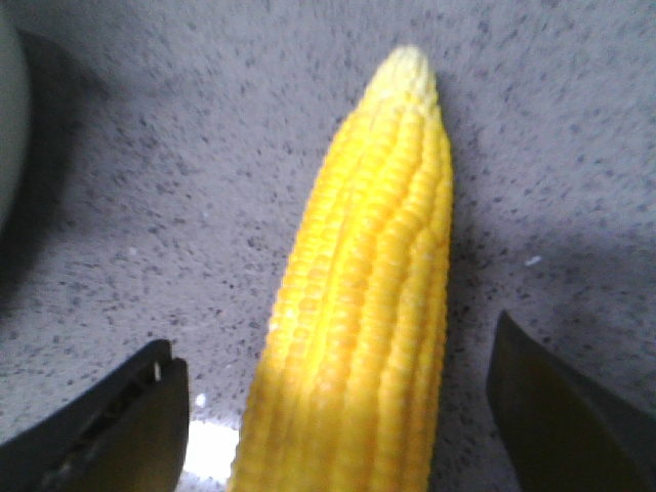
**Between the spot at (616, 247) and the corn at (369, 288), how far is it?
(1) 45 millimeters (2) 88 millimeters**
(2) 88 millimeters

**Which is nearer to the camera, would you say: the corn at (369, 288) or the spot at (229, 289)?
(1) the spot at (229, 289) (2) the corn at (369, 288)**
(2) the corn at (369, 288)

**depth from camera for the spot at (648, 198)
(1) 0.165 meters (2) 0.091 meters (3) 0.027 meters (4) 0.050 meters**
(1) 0.165 meters

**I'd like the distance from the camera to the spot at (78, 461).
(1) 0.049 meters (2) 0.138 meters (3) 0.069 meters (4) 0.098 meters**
(3) 0.069 meters

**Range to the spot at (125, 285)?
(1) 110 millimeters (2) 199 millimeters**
(2) 199 millimeters

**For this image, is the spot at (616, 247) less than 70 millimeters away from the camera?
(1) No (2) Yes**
(1) No

